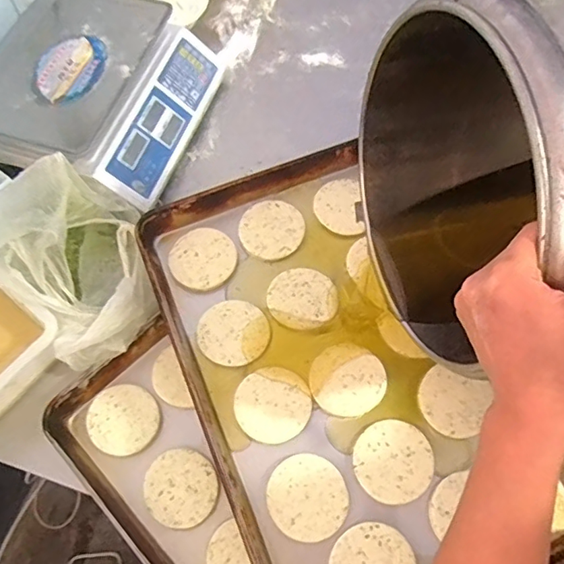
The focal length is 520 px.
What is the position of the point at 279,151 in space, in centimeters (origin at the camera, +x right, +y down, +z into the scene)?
(-0.3, -21.7, 88.0)

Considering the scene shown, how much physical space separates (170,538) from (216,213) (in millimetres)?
442

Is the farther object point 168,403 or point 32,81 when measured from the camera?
point 32,81

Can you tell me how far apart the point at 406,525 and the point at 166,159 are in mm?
656

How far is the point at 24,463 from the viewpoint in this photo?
0.68 metres

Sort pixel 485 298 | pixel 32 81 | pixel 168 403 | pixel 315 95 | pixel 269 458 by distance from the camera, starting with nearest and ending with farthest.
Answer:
pixel 485 298 < pixel 269 458 < pixel 168 403 < pixel 32 81 < pixel 315 95

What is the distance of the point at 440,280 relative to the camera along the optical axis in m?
0.63

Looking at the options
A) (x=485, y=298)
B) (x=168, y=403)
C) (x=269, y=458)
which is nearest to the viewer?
(x=485, y=298)

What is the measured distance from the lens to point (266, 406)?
637 millimetres

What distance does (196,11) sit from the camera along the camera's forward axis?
97.7 cm

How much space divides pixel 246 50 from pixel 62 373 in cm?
66.6

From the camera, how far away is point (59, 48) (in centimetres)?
84.4

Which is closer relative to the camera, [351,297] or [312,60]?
[351,297]

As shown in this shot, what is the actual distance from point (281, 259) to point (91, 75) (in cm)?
42.4

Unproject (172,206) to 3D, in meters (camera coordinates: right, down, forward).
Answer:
(-0.156, -0.106, 0.738)

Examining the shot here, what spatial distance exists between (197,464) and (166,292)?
23.1 centimetres

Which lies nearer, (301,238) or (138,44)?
(301,238)

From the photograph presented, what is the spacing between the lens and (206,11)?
1029 millimetres

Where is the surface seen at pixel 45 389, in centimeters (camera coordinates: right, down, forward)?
(-33.3, 15.2, 71.9)

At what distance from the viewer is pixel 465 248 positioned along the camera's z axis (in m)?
0.62

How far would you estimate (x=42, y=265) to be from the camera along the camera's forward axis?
2.293ft

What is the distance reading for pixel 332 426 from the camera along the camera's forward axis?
63.4cm

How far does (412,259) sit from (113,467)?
47.1 cm
